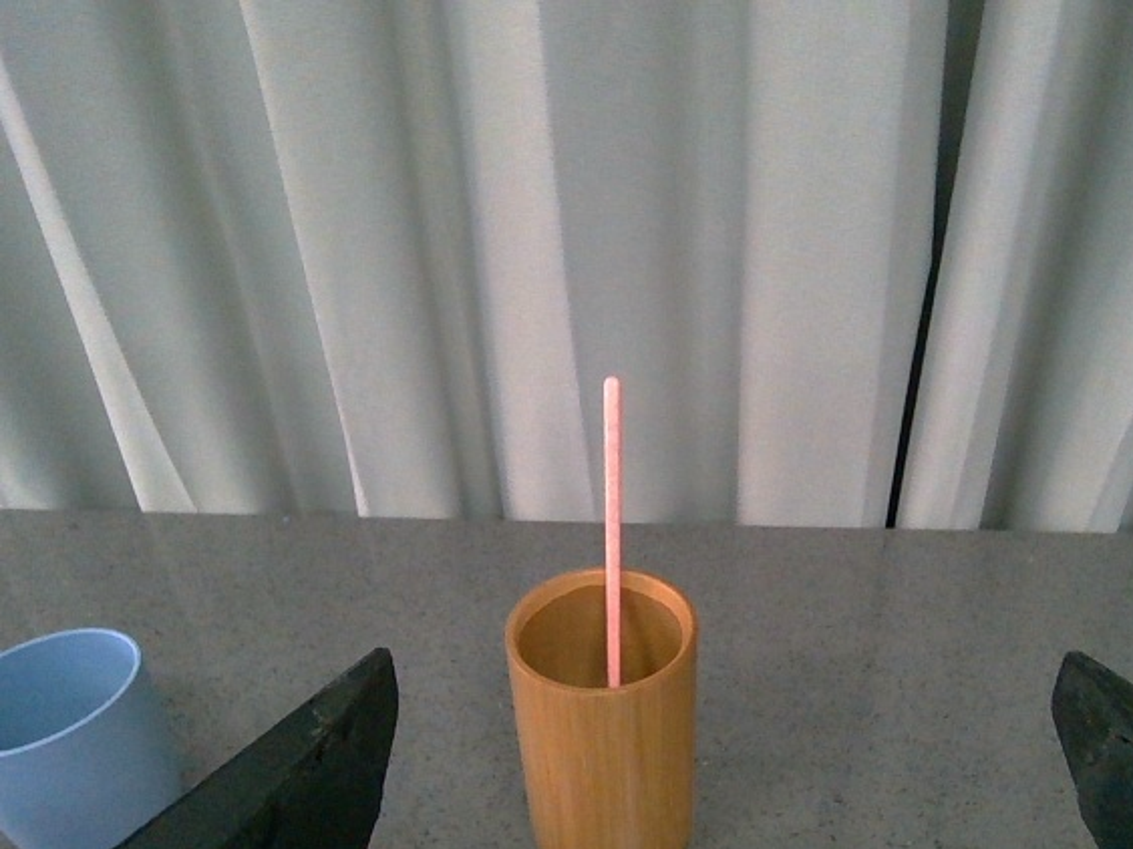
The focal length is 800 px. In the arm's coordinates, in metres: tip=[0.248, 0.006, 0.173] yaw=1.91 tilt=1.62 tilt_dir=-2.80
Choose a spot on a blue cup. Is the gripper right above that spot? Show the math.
Blue cup: at (87, 749)
Where the gripper would land: below the image
Offset right in the image ≈ -0.247 m
Offset up in the image ≈ 0.166 m
Image right, in the arm's axes = (cos(yaw), sin(yaw)) = (cos(1.91), sin(1.91)) = (-0.333, 0.943)
Image up, in the arm's axes = (-sin(yaw), cos(yaw)) = (-0.943, -0.333)
Move = offset right * image right + offset up * image up = -0.247 * (-0.333, 0.943) + 0.166 * (-0.943, -0.333) = (-0.074, -0.288) m
Goal = tip + move = (0.248, 0.006) + (-0.074, -0.288) = (0.174, -0.282) m
Distance to move = sqrt((-0.074)^2 + (-0.288)^2) = 0.297 m
Lined up (within 0.02 m)? 0.297 >= 0.02, so no
